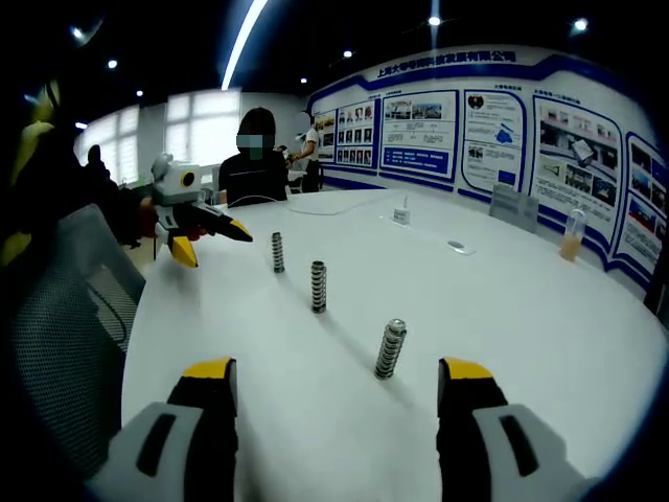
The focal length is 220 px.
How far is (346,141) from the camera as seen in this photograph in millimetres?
3363

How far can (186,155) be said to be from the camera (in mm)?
3185

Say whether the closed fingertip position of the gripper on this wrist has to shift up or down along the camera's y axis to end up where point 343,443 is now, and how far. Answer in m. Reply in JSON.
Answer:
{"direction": "down", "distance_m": 0.062}

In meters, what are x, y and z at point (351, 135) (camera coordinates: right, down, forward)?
(0.219, -2.008, 3.198)

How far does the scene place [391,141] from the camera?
256.0cm

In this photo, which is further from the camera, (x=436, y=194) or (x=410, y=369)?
(x=436, y=194)

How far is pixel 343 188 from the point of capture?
12.351 ft

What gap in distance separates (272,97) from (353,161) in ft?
8.481

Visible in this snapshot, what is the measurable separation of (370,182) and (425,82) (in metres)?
1.697

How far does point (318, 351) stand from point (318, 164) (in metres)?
2.530

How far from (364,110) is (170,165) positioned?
133.91 inches

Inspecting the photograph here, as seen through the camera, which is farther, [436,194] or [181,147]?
[181,147]

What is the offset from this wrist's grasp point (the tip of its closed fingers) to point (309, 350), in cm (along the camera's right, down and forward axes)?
(-3.0, 2.2, 6.2)

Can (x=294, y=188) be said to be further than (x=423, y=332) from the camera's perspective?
Yes

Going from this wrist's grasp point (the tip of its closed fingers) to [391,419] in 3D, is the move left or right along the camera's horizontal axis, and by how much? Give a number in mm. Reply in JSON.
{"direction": "right", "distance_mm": 35}

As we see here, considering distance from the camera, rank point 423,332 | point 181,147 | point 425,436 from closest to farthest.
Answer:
point 425,436
point 423,332
point 181,147

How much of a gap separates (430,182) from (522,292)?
7.601 feet

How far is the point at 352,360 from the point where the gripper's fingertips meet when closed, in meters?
0.061

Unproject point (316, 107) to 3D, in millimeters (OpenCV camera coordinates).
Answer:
(-474, -3245, 3911)

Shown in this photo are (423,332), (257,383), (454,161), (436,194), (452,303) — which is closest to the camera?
(257,383)

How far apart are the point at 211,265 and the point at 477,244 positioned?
57.0cm

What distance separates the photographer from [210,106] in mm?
3039

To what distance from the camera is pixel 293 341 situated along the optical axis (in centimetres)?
19.6

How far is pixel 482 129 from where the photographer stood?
4.940 ft

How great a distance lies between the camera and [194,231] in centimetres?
30.3

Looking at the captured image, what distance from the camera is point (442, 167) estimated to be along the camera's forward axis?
2058 millimetres

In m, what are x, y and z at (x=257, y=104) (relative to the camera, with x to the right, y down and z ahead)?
(-1.703, -3.264, 3.596)
